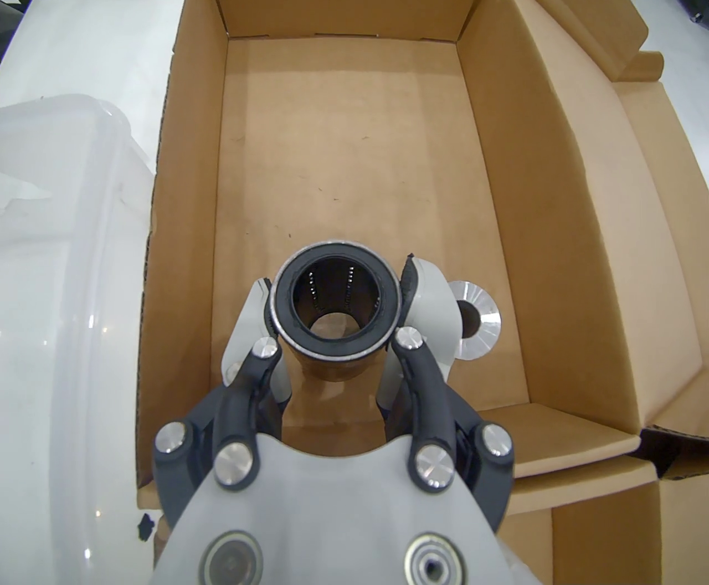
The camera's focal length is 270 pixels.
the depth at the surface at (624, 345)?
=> About 11.4cm
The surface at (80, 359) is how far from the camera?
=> About 7.3cm
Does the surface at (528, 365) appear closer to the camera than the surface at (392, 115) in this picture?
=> Yes
